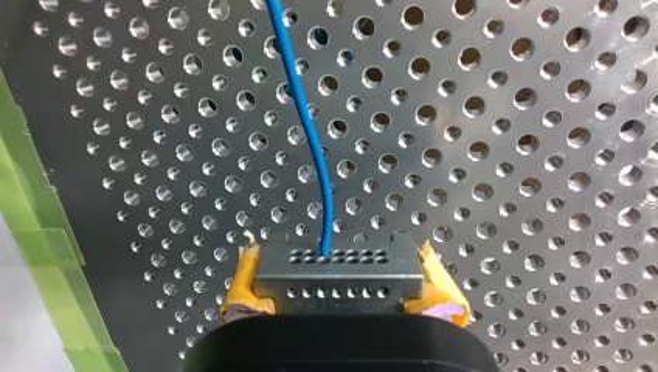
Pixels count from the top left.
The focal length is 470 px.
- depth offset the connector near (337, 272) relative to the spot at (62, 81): -11.7 centimetres
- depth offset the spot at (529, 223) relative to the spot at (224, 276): -4.5 centimetres
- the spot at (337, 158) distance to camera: 22.1 centimetres
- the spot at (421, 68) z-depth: 20.3 centimetres
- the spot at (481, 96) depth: 19.7 centimetres
